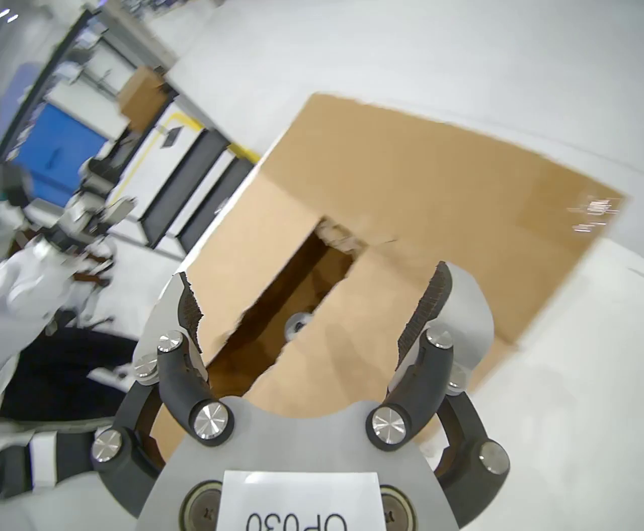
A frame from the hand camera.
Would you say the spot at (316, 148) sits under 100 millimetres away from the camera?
no
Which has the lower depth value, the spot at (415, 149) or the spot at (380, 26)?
The nearer one is the spot at (415, 149).
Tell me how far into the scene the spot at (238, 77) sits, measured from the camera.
About 2183 millimetres.
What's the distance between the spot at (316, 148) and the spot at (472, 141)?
roughly 155 millimetres
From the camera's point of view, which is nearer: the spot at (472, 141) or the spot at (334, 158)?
It looks like the spot at (472, 141) is nearer.
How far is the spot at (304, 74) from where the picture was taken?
The depth is 1713 millimetres.
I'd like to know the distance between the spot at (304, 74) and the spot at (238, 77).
They're about 852 millimetres apart.
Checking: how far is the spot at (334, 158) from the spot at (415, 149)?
Just about 82 millimetres.
